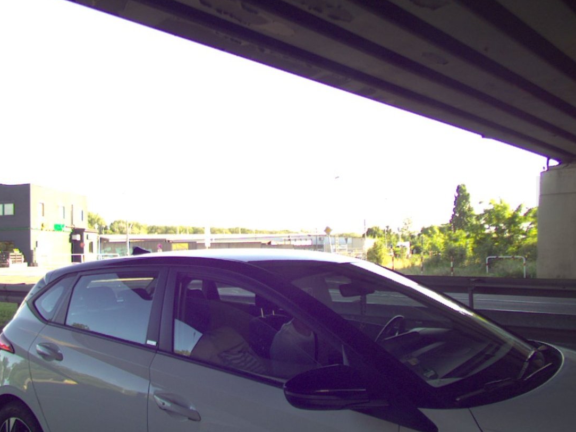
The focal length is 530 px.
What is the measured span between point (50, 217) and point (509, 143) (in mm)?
41315

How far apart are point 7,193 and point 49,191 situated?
160 inches

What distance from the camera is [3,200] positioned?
44.8m

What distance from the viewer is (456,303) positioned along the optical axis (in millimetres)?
2857

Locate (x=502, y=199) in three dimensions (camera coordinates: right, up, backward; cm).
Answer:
(1907, 134, -5238)

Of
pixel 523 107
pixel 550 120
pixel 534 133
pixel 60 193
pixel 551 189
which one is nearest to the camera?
pixel 523 107

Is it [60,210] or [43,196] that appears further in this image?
[60,210]

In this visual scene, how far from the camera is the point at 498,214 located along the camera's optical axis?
5278 centimetres

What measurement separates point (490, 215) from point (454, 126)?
128 ft

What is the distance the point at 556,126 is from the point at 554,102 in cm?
372

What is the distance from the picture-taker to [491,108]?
15.2 m

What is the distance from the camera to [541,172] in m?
24.0

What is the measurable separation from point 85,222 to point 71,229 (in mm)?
2946

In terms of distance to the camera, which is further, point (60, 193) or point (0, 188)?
point (60, 193)

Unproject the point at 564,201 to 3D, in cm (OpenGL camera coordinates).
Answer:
(1072, 51, -2322)

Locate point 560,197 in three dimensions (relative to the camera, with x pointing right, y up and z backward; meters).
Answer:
(10.61, 0.66, -23.34)

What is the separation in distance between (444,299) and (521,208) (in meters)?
54.0

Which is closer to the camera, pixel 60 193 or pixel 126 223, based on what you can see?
pixel 60 193

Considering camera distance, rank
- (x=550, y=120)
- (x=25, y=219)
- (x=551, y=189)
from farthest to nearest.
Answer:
(x=25, y=219) > (x=551, y=189) > (x=550, y=120)

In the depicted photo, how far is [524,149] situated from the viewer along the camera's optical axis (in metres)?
21.2

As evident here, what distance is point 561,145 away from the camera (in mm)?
21024

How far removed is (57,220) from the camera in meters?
48.9

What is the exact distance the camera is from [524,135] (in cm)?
2051
